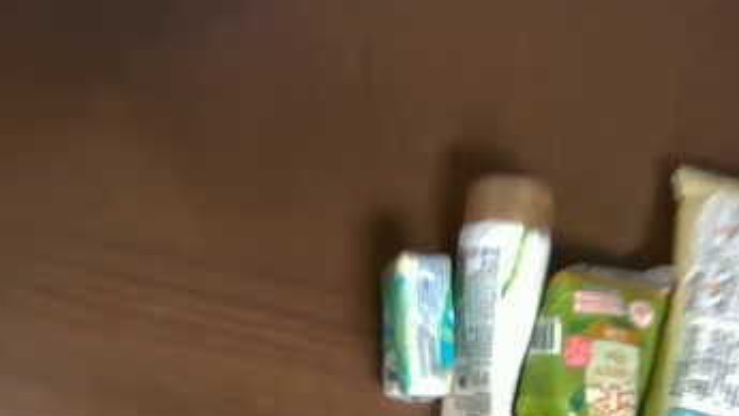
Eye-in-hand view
1. How far off is the green snack pouch from whoever took this picture (cm)?
Roughly 35 cm.
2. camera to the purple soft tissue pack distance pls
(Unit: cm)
There isn't a purple soft tissue pack in this view.
